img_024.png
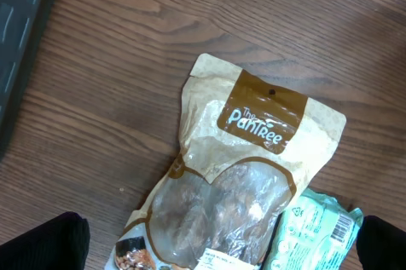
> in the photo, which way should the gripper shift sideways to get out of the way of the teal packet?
Left
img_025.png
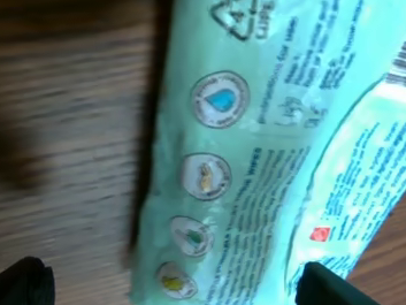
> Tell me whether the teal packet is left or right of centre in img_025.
Right
